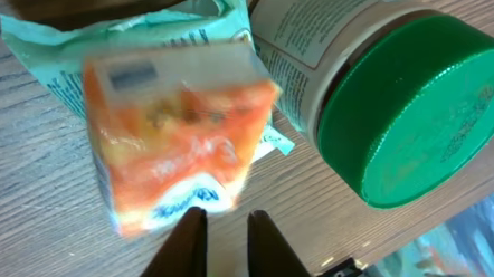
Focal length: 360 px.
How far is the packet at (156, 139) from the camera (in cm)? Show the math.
Real span ≈ 5.3 cm
Endpoints: (93, 147), (264, 128)
Apparent span = √((264 - 93)² + (147 - 128)²) = 172 px
Distance from the camera = focal length × real span / apparent span = 360 × 5.3 / 172 = 11.1 cm
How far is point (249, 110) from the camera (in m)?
0.112
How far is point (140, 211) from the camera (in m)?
0.112
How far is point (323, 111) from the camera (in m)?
0.118
